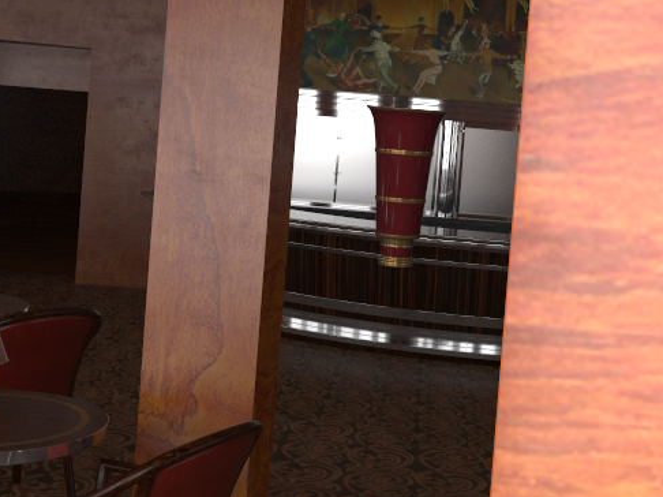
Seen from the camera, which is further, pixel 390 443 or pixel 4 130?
pixel 4 130

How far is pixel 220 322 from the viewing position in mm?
3558

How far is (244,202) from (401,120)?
7.33 feet

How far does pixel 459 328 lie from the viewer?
1019 cm

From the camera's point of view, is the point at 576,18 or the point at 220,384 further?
the point at 220,384

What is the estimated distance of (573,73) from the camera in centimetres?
91

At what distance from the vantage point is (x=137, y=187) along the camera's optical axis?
1289 centimetres

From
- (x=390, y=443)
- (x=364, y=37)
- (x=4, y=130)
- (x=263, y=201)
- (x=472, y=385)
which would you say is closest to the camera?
(x=263, y=201)

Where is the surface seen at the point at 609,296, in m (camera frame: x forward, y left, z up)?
(0.93, -0.21, -0.04)

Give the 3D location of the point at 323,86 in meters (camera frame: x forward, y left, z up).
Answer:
(12.91, 0.08, 1.73)

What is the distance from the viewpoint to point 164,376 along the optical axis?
3608 millimetres

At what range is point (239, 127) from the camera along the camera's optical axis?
3493 millimetres

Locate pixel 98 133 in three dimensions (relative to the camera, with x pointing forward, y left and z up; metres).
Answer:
(12.87, 2.40, 1.21)

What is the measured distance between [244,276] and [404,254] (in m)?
2.34

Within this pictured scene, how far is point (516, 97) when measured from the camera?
41.8 feet

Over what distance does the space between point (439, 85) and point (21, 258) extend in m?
5.64

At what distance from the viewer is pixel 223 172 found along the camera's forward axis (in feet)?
11.5

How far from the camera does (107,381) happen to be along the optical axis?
8.70 meters

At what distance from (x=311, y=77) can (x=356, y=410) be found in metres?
5.49

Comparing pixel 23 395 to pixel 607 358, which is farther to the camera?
pixel 23 395

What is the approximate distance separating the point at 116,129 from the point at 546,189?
12.2 m

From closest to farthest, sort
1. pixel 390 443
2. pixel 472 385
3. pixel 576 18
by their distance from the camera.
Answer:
pixel 576 18 < pixel 390 443 < pixel 472 385

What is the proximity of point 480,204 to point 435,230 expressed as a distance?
9.27 feet
